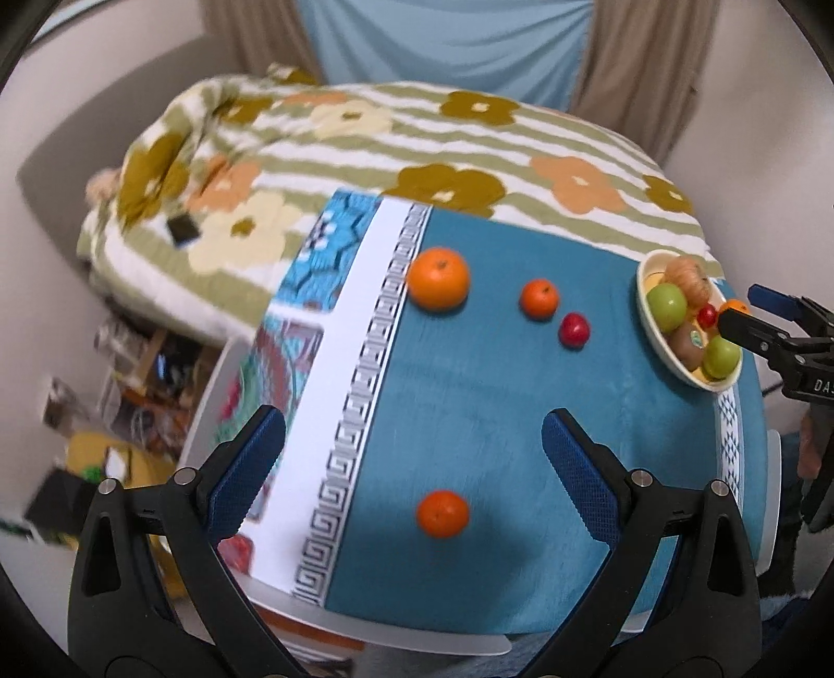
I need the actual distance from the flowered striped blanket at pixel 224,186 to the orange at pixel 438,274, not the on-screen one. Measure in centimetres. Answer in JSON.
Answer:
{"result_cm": 76.9}
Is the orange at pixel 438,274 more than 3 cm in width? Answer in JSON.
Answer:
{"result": true}
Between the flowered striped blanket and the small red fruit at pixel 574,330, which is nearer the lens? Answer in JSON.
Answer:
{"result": "small red fruit"}
